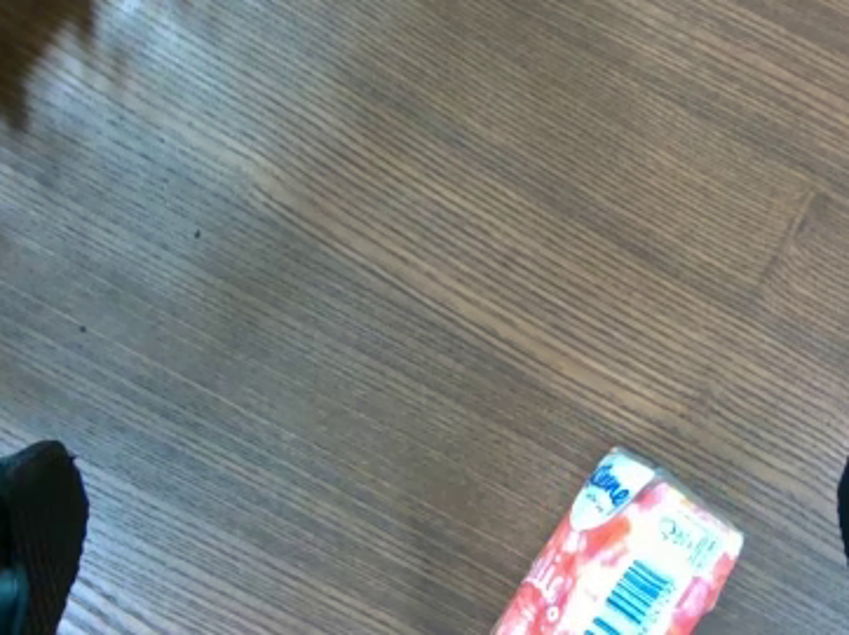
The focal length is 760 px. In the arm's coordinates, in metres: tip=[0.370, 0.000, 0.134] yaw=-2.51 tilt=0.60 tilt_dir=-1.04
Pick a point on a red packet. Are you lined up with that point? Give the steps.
Red packet: pixel (634, 563)
Where the gripper would land if lowered vertically: (432, 387)
Gap right in the image ≈ 0.050 m
Gap up in the image ≈ -0.039 m
Image right, in the arm's axes = (cos(yaw), sin(yaw)) = (cos(-2.51), sin(-2.51)) = (-0.807, -0.590)
Image up, in the arm's axes = (-sin(yaw), cos(yaw)) = (0.590, -0.807)
Move = gap right * image right + gap up * image up = 0.050 * (-0.807, -0.590) + (-0.039) * (0.590, -0.807) = (-0.063, 0.002) m
Target = tip + move = (0.370, 0.000) + (-0.063, 0.002) = (0.307, 0.002) m
Length of the move = sqrt((-0.063)^2 + 0.002^2) = 0.063 m
Lined up (within 0.02 m)? 0.063 >= 0.02, so no
